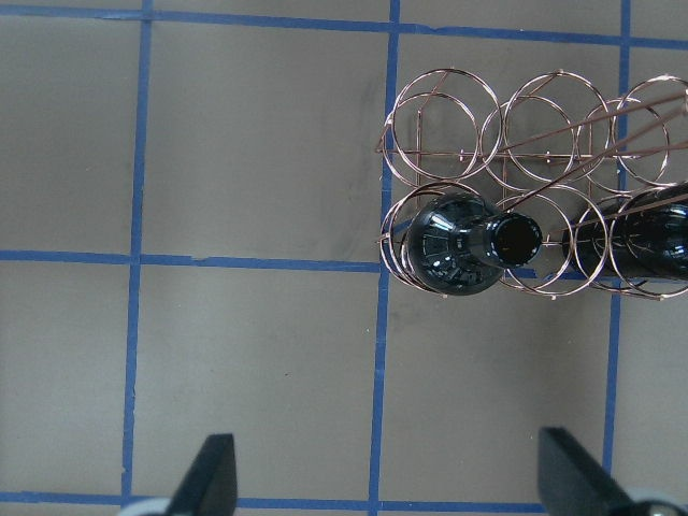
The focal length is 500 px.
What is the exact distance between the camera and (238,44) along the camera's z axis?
0.488 meters

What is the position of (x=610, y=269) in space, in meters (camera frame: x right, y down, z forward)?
(0.221, 0.012, 0.421)

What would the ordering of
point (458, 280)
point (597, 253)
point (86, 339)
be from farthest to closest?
point (86, 339), point (597, 253), point (458, 280)

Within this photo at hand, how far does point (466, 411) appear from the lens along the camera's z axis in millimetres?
501

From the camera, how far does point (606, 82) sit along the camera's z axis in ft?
1.651

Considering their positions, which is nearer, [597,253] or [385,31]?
[597,253]

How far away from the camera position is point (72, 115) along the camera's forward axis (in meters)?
0.482

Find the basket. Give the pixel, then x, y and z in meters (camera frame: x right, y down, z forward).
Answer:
(515, 160), at (0.162, -0.093, 0.488)

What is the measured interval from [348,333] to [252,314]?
0.321 ft

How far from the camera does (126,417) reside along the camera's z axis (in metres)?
0.488

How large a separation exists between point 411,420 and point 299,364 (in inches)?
4.95

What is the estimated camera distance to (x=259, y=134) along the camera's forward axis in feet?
1.607

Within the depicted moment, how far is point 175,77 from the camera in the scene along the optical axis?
48.6 cm

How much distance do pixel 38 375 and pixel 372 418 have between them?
1.088ft

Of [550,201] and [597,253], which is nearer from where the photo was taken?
[597,253]

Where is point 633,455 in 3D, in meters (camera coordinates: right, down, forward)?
(0.291, 0.206, 0.508)

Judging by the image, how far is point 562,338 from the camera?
19.83 inches

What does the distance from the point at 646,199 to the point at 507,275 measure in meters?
0.157
